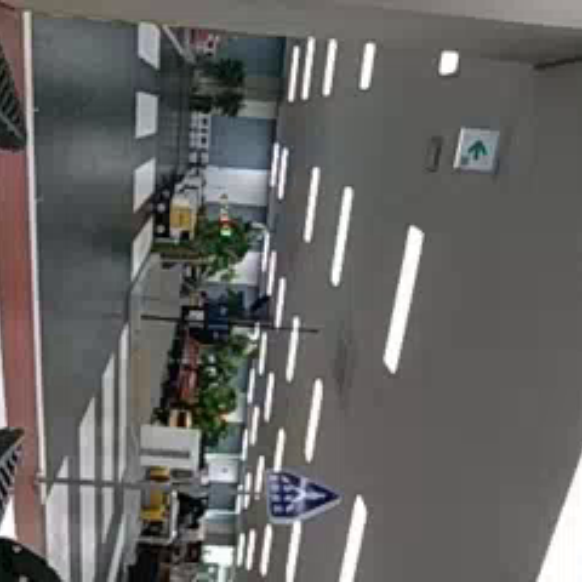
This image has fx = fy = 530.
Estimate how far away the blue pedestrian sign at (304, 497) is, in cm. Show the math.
Real size ≈ 49.4 cm
Edges: (267, 497), (338, 497)
Size in pixels = 338 - 267 = 71 px
Distance = focal length * real size / size in pixels = 530 * 49.4 / 71 = 368.8 cm
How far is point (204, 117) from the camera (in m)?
12.575
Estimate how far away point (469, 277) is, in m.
3.425
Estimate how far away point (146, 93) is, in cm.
696.4
